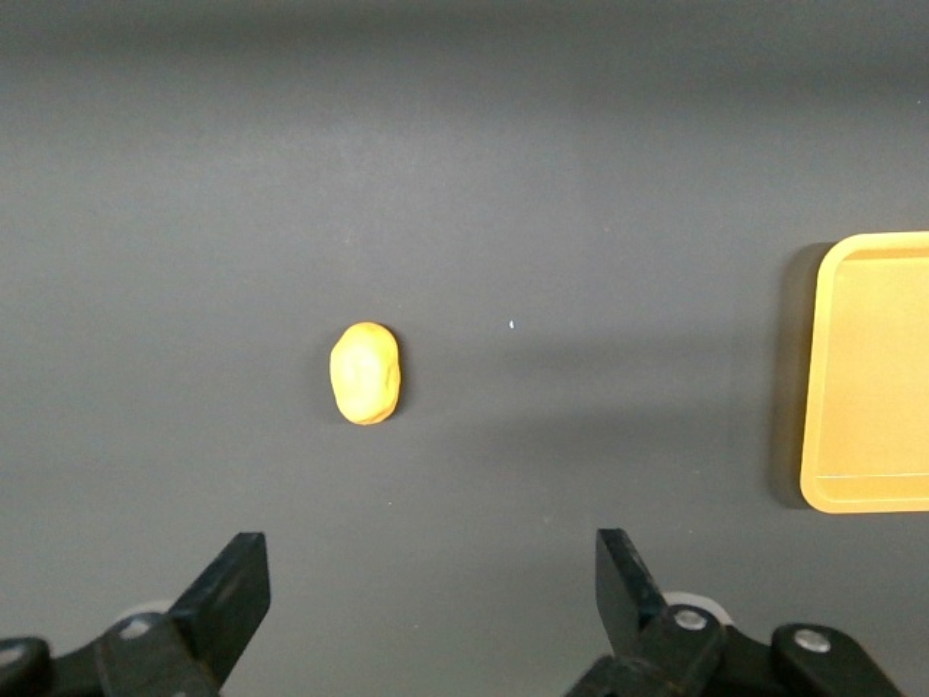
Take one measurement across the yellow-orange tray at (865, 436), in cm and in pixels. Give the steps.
True size ≈ 26.5 cm
Edge pixels: (865, 234), (865, 511)
Size in the image = 511 − 234 = 277 px
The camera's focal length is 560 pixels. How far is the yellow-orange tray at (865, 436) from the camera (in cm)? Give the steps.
Depth = focal length × true size ÷ size in the image = 560 × 26.5 ÷ 277 = 53.6 cm
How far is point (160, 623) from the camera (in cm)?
10.8
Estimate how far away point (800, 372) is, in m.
0.53
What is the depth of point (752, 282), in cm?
51.6
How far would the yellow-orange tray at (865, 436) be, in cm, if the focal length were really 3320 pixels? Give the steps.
Depth = focal length × true size ÷ size in the image = 3320 × 26.5 ÷ 277 = 317.6 cm
